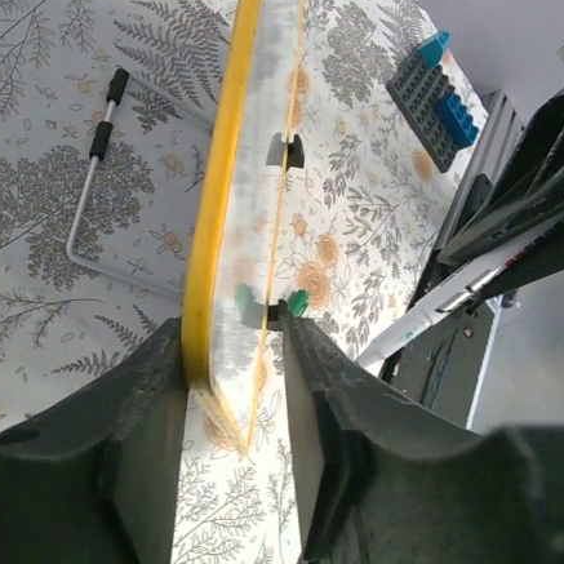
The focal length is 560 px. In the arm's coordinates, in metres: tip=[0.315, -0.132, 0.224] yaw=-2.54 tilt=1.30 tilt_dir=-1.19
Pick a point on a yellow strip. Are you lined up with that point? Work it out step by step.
Yellow strip: pixel (236, 74)
Spot straight below the gripper: (9, 398)
Offset right in the picture ≈ -0.019 m, after correcting for the viewing angle (in raw pixels, the point is right of the landing spot)
Offset up in the picture ≈ 0.061 m
Picture right, in the arm's axes = (cos(yaw), sin(yaw)) = (cos(-2.54), sin(-2.54)) = (-0.824, -0.566)
Picture up, in the arm's axes = (-sin(yaw), cos(yaw)) = (0.566, -0.824)
Move = offset right · picture right + offset up · picture up = -0.019 · (-0.824, -0.566) + 0.061 · (0.566, -0.824) = (0.050, -0.040) m
New position = tip + move = (0.315, -0.132) + (0.050, -0.040) = (0.365, -0.172) m
Length of the move = √(0.050² + (-0.040)²) = 0.064 m
Lined up (within 0.02 m)? 0.064 ≥ 0.02, so no
